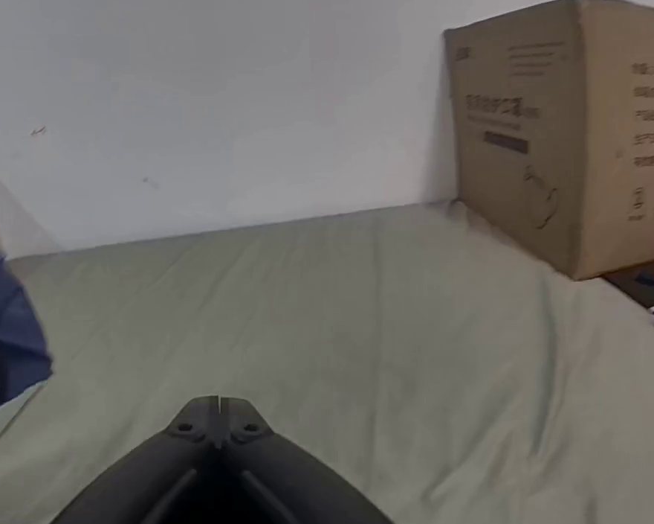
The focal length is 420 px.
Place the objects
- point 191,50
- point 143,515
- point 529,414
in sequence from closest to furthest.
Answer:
1. point 143,515
2. point 529,414
3. point 191,50

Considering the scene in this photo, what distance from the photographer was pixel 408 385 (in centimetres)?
52.6

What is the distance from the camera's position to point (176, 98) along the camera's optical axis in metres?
1.050

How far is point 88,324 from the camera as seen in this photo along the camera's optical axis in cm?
70.2

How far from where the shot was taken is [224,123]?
3.591ft

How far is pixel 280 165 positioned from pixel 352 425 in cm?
84.2

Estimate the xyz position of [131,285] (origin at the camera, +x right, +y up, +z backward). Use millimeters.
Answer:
(-429, -57, -864)

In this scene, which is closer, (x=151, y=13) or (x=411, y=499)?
(x=411, y=499)

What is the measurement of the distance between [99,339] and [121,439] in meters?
0.272

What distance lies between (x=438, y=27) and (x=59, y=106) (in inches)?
44.45

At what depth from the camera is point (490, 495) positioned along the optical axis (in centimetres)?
36.2

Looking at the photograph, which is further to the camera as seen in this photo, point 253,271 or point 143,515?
point 253,271

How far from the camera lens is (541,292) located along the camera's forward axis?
69.8 centimetres

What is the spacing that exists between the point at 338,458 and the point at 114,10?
3.898 ft

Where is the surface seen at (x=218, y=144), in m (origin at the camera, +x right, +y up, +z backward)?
(-0.295, 0.328, -1.114)

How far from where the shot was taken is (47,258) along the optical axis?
3.522 ft

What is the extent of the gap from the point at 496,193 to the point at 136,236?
101.6 centimetres

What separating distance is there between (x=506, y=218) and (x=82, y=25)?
1244mm

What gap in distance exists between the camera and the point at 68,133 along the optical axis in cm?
103.3

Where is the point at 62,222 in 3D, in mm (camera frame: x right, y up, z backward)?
(-815, 114, -1129)

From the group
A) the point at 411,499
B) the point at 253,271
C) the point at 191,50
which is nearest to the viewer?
the point at 411,499

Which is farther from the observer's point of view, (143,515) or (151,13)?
(151,13)

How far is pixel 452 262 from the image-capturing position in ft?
2.787
